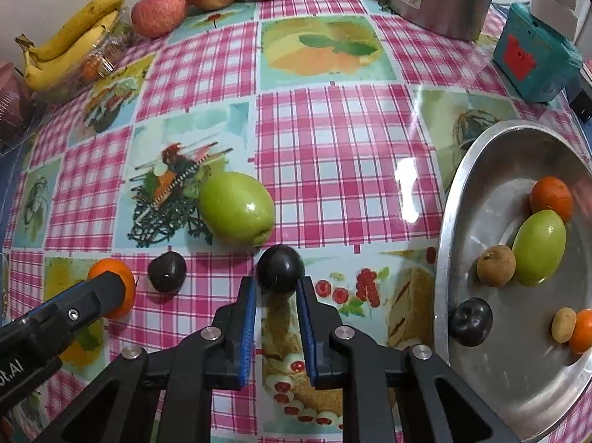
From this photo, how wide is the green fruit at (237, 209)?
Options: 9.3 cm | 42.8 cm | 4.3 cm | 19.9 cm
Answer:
4.3 cm
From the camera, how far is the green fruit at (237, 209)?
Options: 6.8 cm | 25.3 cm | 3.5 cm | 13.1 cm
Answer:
13.1 cm
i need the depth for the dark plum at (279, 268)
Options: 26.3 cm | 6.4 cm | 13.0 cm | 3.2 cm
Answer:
13.0 cm
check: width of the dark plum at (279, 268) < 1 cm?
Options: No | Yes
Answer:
No
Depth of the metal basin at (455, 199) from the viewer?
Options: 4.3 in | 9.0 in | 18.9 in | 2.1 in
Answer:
4.3 in
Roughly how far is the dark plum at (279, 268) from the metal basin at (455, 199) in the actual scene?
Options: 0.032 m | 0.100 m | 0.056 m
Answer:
0.100 m
